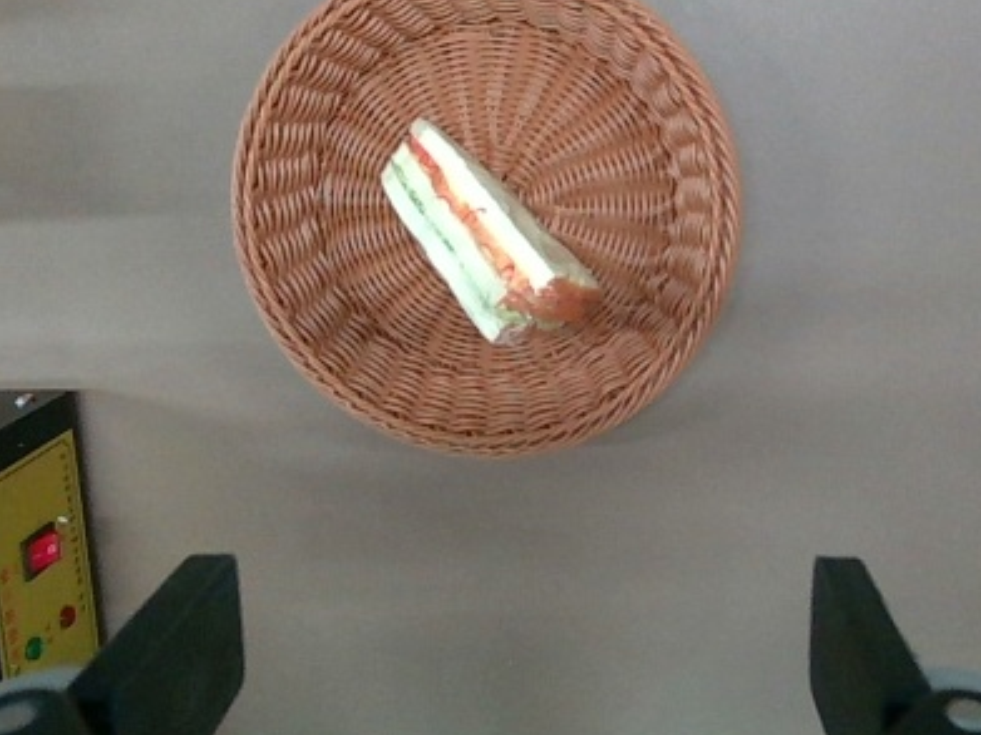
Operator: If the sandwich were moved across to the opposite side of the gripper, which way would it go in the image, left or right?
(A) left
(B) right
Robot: B
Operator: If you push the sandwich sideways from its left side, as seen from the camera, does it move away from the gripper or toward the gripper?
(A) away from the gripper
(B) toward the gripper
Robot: B
